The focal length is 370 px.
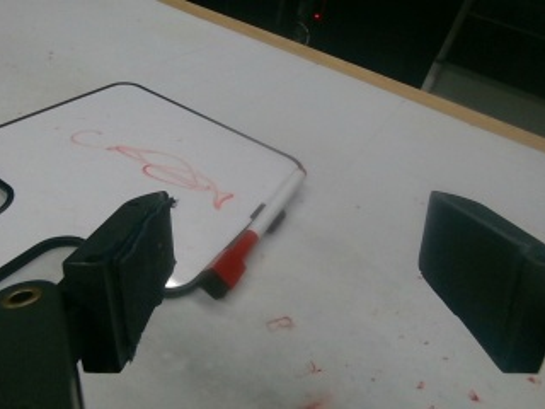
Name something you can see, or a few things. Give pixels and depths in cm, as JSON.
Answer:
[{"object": "marker", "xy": [263, 229], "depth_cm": 24.0}]

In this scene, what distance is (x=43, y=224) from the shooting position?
0.700ft

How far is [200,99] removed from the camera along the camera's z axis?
360 millimetres

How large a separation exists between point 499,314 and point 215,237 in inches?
6.85

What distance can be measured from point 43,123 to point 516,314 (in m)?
0.322

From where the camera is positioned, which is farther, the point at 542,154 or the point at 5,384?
the point at 542,154

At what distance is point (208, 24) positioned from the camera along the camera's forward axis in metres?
0.518

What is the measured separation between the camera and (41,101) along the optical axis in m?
0.312

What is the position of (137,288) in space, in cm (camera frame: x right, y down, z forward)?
(-2.8, 1.7, 7.5)

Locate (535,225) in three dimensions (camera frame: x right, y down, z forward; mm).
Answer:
(213, 17, 301)

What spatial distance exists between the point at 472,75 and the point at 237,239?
1.601m

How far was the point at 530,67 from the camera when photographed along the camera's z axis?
137.4cm

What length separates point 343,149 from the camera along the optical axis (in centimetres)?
33.7

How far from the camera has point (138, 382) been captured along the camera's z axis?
0.163m

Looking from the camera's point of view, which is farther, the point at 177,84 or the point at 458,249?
the point at 177,84

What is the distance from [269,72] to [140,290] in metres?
0.397

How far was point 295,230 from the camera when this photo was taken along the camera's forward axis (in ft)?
0.819

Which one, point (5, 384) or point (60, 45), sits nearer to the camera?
point (5, 384)
